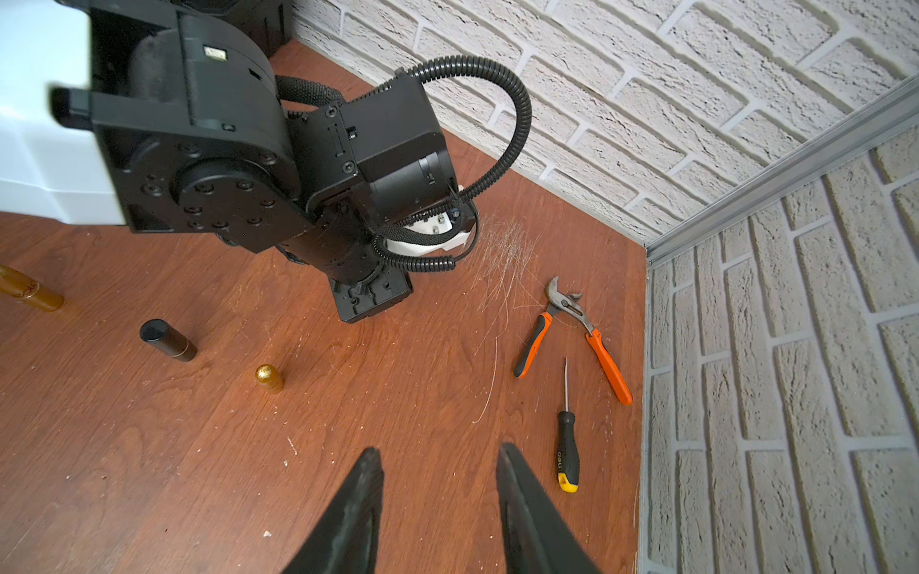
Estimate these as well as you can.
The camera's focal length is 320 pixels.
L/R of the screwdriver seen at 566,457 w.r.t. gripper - right
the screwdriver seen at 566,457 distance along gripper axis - 0.21 metres
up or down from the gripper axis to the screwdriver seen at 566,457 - down
